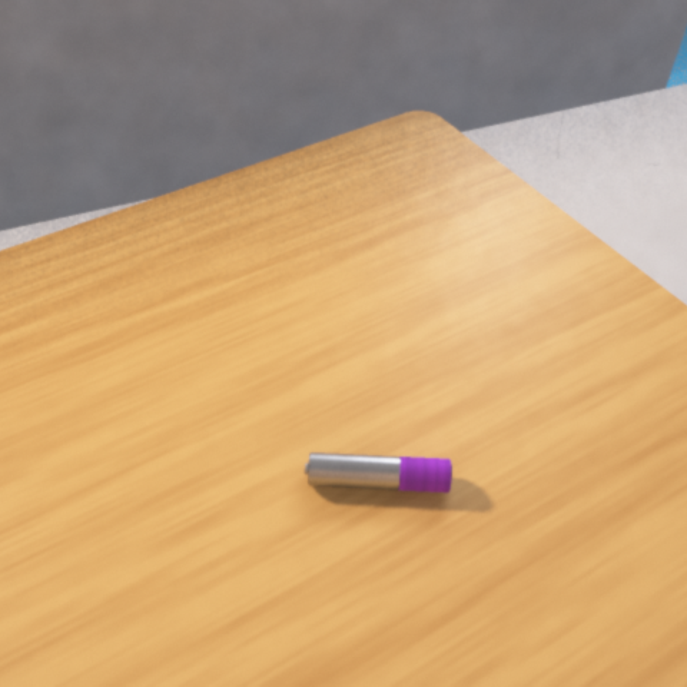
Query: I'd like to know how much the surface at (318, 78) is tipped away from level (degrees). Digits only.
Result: 90
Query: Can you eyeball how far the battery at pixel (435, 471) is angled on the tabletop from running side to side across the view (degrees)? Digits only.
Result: 2
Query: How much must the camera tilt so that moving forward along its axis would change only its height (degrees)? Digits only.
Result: 43
